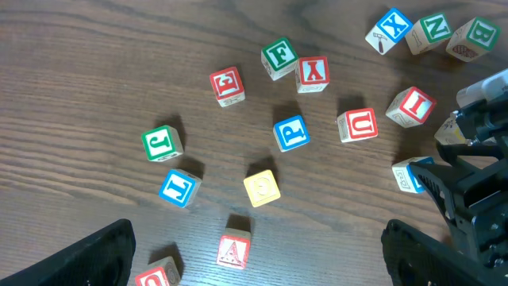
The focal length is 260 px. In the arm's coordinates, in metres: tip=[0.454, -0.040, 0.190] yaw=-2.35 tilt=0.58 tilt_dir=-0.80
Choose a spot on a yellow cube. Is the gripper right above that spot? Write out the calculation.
Yellow cube: pixel (259, 183)
Going straight down, the gripper lands at: (252, 196)
Gap right in the picture: about 0.008 m
Gap up in the picture: about 0.013 m
Picture right, in the arm's axes = (cos(yaw), sin(yaw)) = (cos(-2.35), sin(-2.35)) = (-0.703, -0.711)
Picture up, in the arm's axes = (-sin(yaw), cos(yaw)) = (0.711, -0.703)
Move = gap right * picture right + gap up * picture up = 0.008 * (-0.703, -0.711) + 0.013 * (0.711, -0.703) = (0.004, -0.015) m
Goal = tip + move = (0.454, -0.040) + (0.004, -0.015) = (0.458, -0.055) m
Distance to move = sqrt(0.004^2 + (-0.015)^2) = 0.016 m
Lined up (within 0.02 m)? 0.016 < 0.02, so yes
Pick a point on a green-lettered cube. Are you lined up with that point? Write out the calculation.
Green-lettered cube: pixel (161, 138)
Going straight down, the gripper lands at: (252, 196)
Gap right in the picture: about -0.094 m
Gap up in the picture: about 0.059 m
Picture right, in the arm's axes = (cos(yaw), sin(yaw)) = (cos(-2.35), sin(-2.35)) = (-0.703, -0.711)
Picture up, in the arm's axes = (-sin(yaw), cos(yaw)) = (0.711, -0.703)
Move = gap right * picture right + gap up * picture up = -0.094 * (-0.703, -0.711) + 0.059 * (0.711, -0.703) = (0.108, 0.025) m
Goal = tip + move = (0.454, -0.040) + (0.108, 0.025) = (0.562, -0.015) m
Distance to move = sqrt(0.108^2 + 0.025^2) = 0.111 m
Lined up (within 0.02 m)? 0.111 >= 0.02, so no
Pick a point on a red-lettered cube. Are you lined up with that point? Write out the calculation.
Red-lettered cube: pixel (225, 79)
Going straight down, the gripper lands at: (252, 196)
Gap right in the picture: about -0.030 m
Gap up in the picture: about 0.121 m
Picture right, in the arm's axes = (cos(yaw), sin(yaw)) = (cos(-2.35), sin(-2.35)) = (-0.703, -0.711)
Picture up, in the arm's axes = (-sin(yaw), cos(yaw)) = (0.711, -0.703)
Move = gap right * picture right + gap up * picture up = -0.030 * (-0.703, -0.711) + 0.121 * (0.711, -0.703) = (0.107, -0.064) m
Goal = tip + move = (0.454, -0.040) + (0.107, -0.064) = (0.561, -0.104) m
Distance to move = sqrt(0.107^2 + (-0.064)^2) = 0.125 m
Lined up (within 0.02 m)? 0.125 >= 0.02, so no
